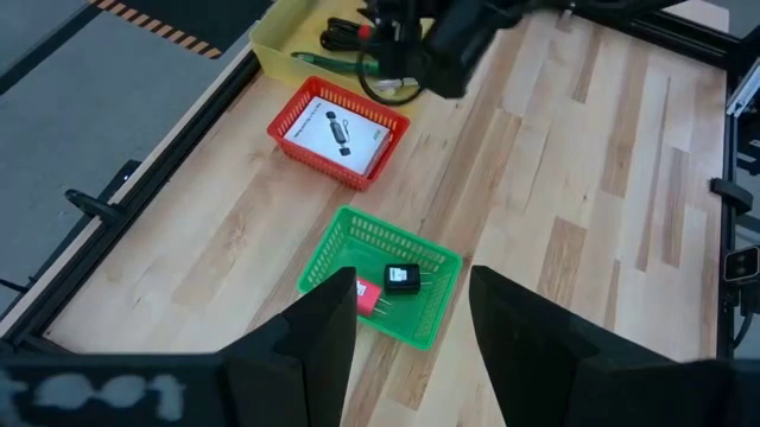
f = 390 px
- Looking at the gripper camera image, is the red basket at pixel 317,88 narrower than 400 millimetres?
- yep
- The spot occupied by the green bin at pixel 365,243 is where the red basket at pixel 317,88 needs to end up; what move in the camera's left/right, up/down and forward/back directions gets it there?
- right 68 millimetres, then down 211 millimetres, then back 47 millimetres
